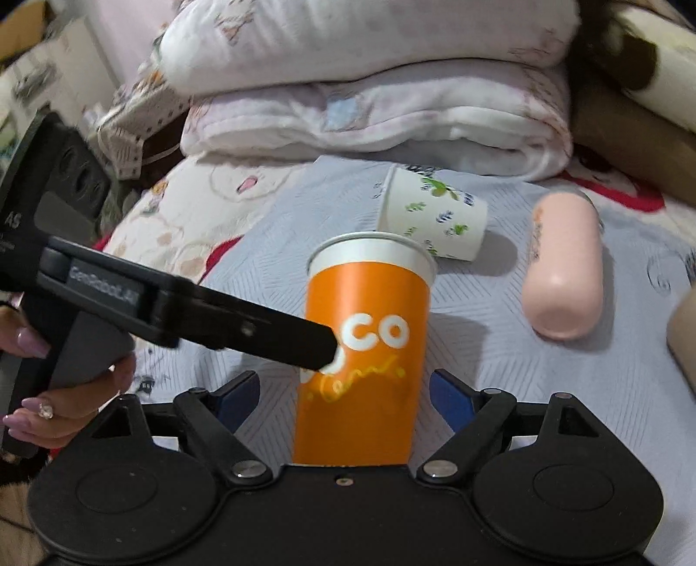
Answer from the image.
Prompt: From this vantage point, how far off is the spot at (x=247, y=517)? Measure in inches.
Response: 1.8 inches

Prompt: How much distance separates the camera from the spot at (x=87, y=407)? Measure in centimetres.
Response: 12.7 centimetres

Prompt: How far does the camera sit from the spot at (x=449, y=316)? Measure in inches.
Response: 9.2 inches

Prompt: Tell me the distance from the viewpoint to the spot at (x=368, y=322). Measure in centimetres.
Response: 15.1 centimetres

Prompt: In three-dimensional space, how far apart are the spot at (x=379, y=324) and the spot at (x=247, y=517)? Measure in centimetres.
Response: 11.5 centimetres

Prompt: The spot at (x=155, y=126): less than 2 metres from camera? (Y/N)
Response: Y

